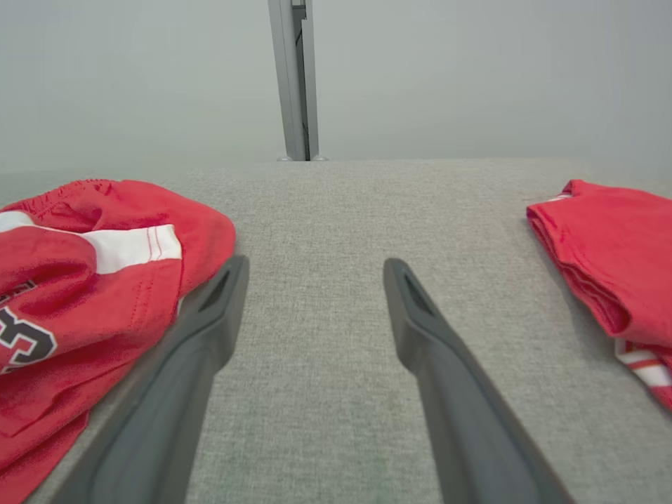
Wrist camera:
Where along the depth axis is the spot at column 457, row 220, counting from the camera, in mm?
The spot at column 457, row 220 sits about 257 millimetres away.
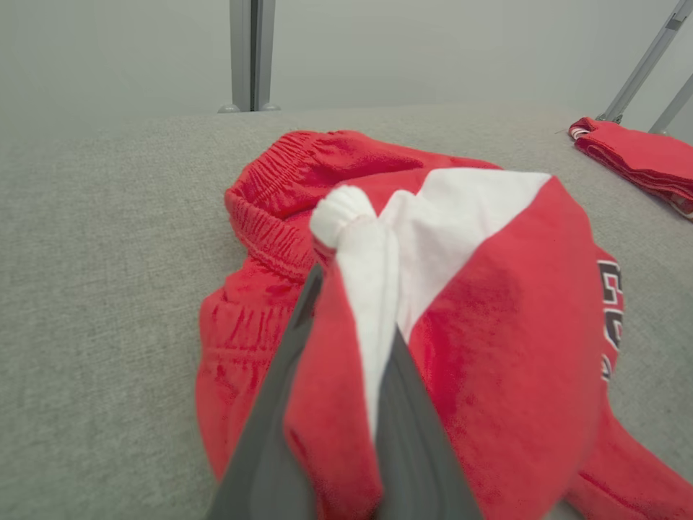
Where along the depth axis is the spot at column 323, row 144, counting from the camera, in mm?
The spot at column 323, row 144 sits about 186 millimetres away.
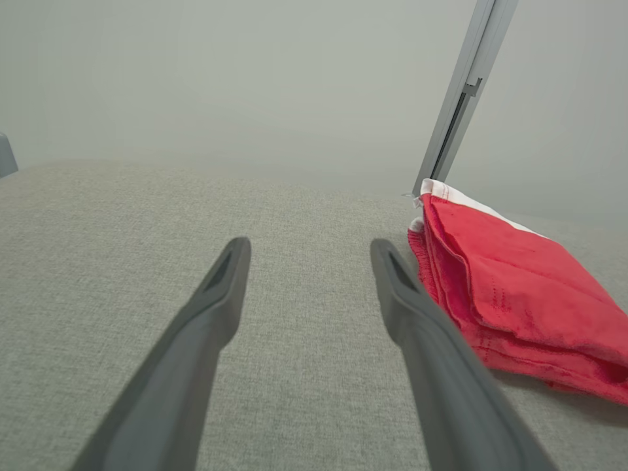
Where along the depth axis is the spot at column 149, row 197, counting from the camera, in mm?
The spot at column 149, row 197 sits about 335 millimetres away.
